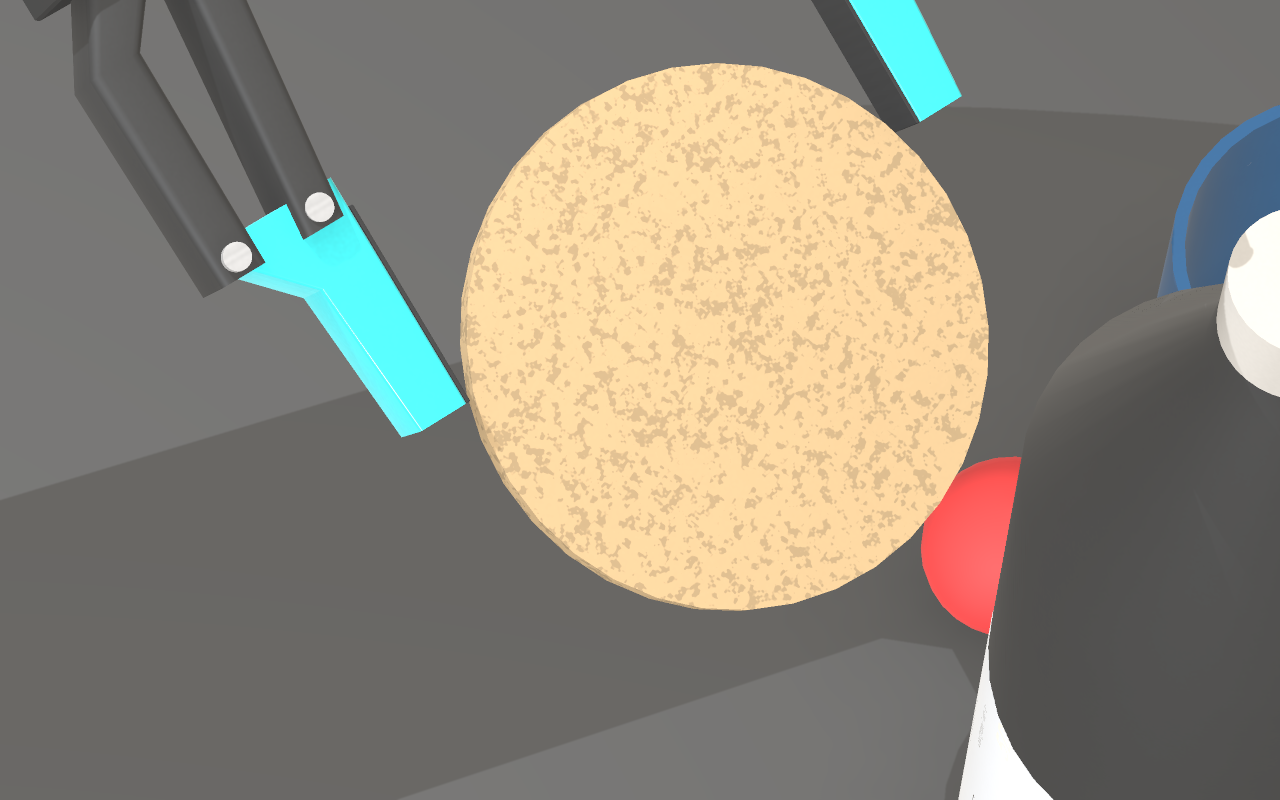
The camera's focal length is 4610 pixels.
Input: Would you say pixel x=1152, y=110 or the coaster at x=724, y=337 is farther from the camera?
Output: Pixel x=1152, y=110.
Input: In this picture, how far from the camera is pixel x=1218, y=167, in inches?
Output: About 41.6 inches.
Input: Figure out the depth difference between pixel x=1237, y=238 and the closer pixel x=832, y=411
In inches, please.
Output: About 14.6 inches.
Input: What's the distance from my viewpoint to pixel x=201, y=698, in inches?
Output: About 43.0 inches.
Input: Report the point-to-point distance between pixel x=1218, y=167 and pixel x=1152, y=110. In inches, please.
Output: About 4.7 inches.
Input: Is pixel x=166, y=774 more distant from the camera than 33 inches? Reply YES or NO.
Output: YES.
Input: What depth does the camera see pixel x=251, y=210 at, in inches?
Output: About 45.5 inches.
